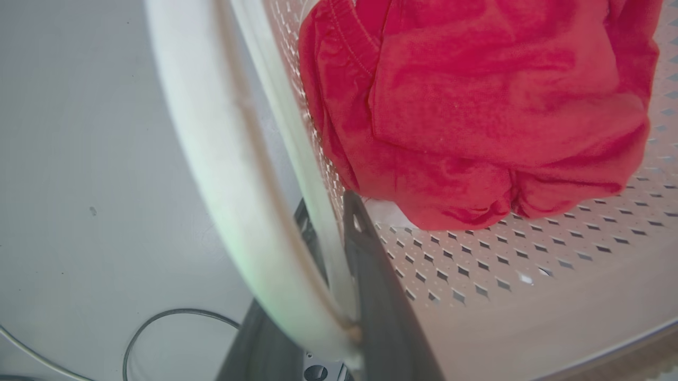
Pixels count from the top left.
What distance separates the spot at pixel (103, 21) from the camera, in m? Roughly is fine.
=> About 0.31m.
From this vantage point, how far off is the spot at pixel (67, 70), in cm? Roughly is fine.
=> The camera is 32cm from the spot at pixel (67, 70).
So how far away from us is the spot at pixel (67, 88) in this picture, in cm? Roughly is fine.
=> Depth: 33cm.
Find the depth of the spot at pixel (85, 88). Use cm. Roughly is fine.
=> About 32cm.
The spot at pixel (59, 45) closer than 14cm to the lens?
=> nope
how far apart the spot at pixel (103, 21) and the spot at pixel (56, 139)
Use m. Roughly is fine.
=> My estimate is 0.17m.
